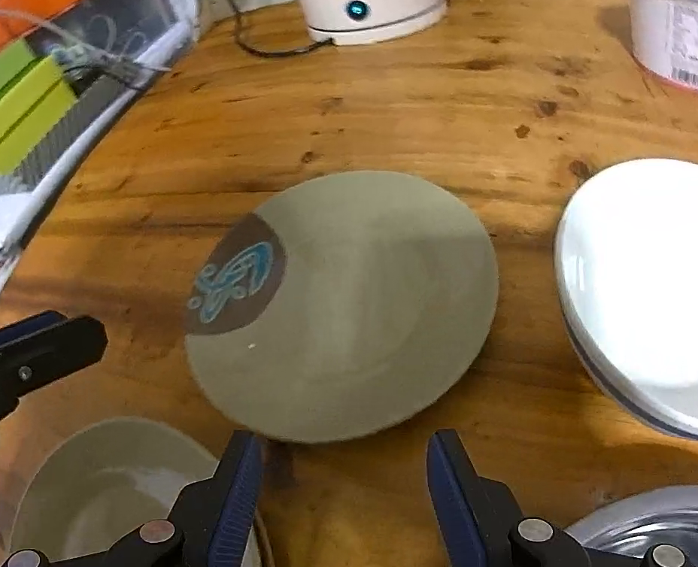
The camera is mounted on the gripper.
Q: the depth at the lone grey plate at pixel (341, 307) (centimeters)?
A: ~21.8 cm
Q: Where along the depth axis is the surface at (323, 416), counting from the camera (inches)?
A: ~7.0 in
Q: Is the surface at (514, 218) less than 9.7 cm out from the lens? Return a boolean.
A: false
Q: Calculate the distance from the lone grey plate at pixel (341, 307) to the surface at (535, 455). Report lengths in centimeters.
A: ~11.0 cm
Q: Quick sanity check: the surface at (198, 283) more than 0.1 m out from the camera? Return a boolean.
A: true
